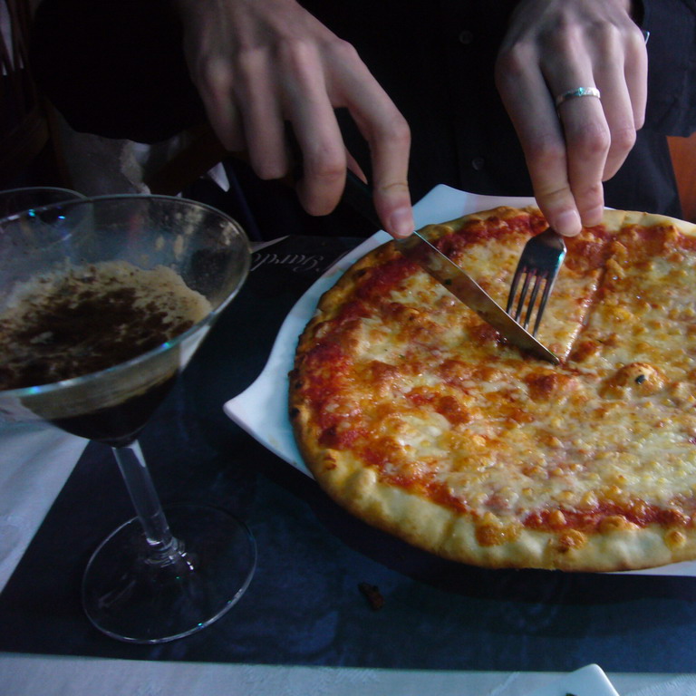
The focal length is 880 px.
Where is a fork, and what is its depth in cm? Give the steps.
Pixel: (536, 276)
Opposite edges: (523, 326), (551, 228)
Apparent size = √((551 - 523)² + (326 - 228)²) = 102 px
True size ≈ 5.8 cm
Depth = focal length × true size / apparent size = 880 × 5.8 / 102 = 50.0 cm
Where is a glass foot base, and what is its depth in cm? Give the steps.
Pixel: (168, 579)
Opposite edges: (84, 611), (254, 540)
Apparent size = √((254 - 84)² + (611 - 540)²) = 184 px
True size ≈ 8.5 cm
Depth = focal length × true size / apparent size = 880 × 8.5 / 184 = 40.7 cm
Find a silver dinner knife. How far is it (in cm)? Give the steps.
Pixel: (449, 275)
Opposite edges: (346, 185), (557, 362)
Apparent size = √((557 - 346)² + (362 - 185)²) = 275 px
True size ≈ 14.8 cm
Depth = focal length × true size / apparent size = 880 × 14.8 / 275 = 47.4 cm
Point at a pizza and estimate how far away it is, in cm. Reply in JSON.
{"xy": [586, 430], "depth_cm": 43.6}
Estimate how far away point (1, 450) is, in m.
0.469
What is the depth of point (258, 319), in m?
0.570
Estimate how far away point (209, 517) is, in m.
0.434
